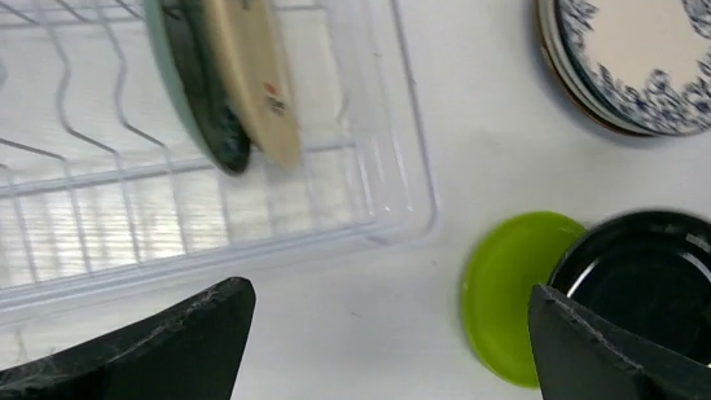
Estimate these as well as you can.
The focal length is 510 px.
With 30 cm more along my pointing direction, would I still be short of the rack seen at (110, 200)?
nope

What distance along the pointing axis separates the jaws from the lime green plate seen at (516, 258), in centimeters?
approx. 18.0 cm

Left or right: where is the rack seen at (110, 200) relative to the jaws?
left

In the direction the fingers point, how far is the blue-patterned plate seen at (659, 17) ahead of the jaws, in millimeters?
approx. 354 mm

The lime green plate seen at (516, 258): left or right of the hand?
right

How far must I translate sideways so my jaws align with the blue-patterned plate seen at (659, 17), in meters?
right: 0.226 m

